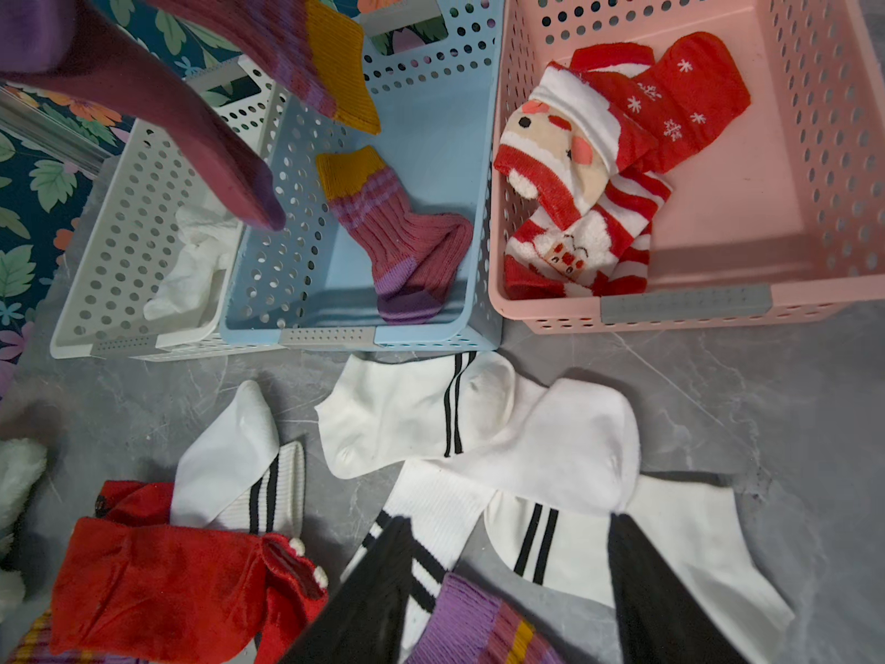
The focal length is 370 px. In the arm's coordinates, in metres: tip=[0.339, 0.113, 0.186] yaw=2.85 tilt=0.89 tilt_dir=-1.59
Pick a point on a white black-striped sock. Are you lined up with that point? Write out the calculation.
White black-striped sock: pixel (443, 501)
Where the gripper would land if lowered vertically: (582, 503)
Offset right in the picture ≈ -0.102 m
Offset up in the picture ≈ -0.001 m
Picture right, in the arm's axes = (cos(yaw), sin(yaw)) = (cos(2.85), sin(2.85)) = (-0.958, 0.287)
Picture up, in the arm's axes = (-sin(yaw), cos(yaw)) = (-0.287, -0.958)
Move = offset right × picture right + offset up × picture up = -0.102 × (-0.958, 0.287) + (-0.001) × (-0.287, -0.958) = (0.098, -0.028) m
Goal = tip + move = (0.339, 0.113) + (0.098, -0.028) = (0.437, 0.085) m
Distance to move = √(0.098² + (-0.028)²) = 0.102 m
Lined up (within 0.02 m)? 0.102 ≥ 0.02, so no
